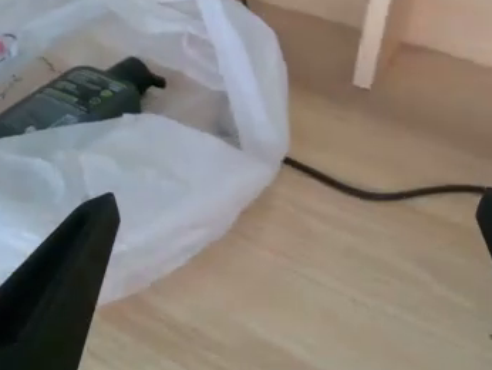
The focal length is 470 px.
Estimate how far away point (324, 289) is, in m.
0.28
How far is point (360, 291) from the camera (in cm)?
28.4
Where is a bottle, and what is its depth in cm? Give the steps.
Position in the image: (90, 96)
Edge pixels: (11, 107), (163, 80)
Span in the image = sqrt((163 - 11)^2 + (107 - 80)^2) = 154 px
Actual span: about 11.7 cm
Depth = focal length * actual span / span in the image = 470 * 11.7 / 154 = 35.7 cm
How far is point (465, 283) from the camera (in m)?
0.29
